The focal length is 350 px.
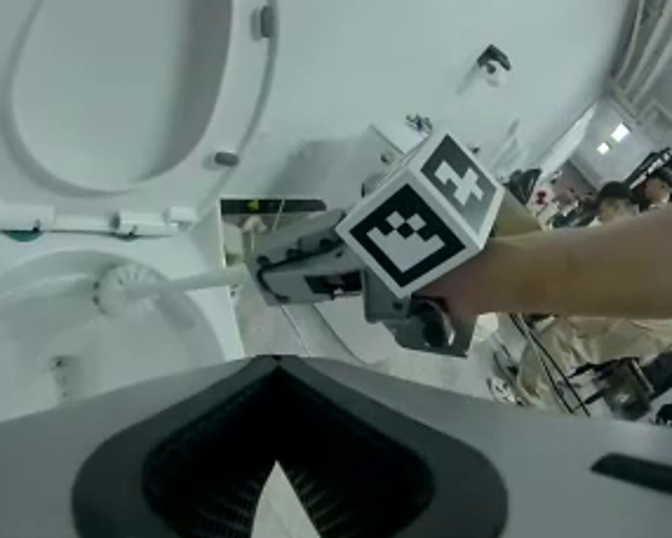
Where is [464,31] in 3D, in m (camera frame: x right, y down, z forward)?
(0.536, -0.882, 1.164)

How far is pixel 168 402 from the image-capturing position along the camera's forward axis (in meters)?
0.081

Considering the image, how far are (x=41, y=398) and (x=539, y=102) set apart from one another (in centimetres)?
328.9

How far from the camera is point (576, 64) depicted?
2.453 m

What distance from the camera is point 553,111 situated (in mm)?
3046

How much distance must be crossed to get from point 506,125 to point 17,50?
111.59 inches

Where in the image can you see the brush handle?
(205,280)

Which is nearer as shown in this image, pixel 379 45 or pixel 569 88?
pixel 379 45

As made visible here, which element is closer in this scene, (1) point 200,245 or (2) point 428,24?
(1) point 200,245

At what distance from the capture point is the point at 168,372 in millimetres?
495

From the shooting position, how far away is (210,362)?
1.576 feet

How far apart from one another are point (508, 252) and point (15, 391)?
0.578 meters

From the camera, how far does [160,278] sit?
47.0cm

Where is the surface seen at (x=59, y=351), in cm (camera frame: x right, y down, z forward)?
(-43.1, 15.6, 47.7)

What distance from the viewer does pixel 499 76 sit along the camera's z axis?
1.498 m

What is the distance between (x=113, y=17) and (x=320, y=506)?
41.7 centimetres

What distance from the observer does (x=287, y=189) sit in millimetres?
1372

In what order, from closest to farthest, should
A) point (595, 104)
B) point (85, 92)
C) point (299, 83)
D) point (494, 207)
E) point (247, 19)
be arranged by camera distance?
point (494, 207) → point (85, 92) → point (247, 19) → point (299, 83) → point (595, 104)
